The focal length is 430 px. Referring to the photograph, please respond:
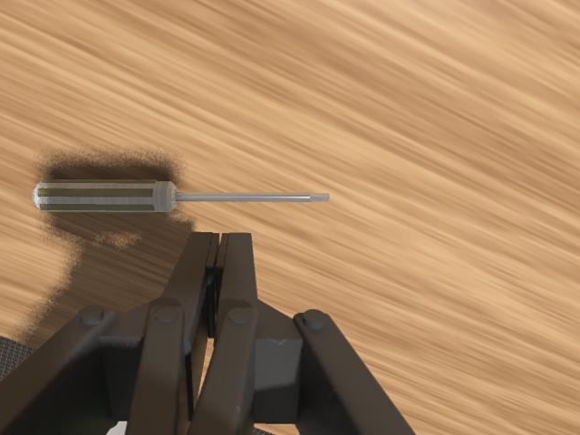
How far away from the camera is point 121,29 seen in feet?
0.636

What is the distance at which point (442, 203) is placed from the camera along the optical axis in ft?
0.772

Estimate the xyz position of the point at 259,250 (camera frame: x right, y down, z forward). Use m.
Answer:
(-0.018, 0.019, 0.246)

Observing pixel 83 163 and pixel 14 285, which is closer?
pixel 83 163

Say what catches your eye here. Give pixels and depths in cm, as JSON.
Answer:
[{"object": "screwdriver", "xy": [140, 196], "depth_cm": 21.2}]

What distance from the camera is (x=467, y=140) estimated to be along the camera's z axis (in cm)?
22.1

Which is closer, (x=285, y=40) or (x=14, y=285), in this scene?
(x=285, y=40)

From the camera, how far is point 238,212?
23.5cm

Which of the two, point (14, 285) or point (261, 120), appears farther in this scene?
point (14, 285)

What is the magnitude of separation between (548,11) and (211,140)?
16.1 cm

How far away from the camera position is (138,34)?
0.640 feet

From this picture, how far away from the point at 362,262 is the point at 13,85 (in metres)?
0.204

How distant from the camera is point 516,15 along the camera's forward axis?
19.7 centimetres

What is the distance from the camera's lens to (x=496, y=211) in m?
0.238

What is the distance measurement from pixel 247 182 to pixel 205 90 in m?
0.052

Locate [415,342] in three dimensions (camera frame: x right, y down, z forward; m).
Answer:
(0.078, 0.078, 0.276)

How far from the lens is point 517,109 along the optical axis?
21.5cm

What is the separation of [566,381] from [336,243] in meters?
0.182
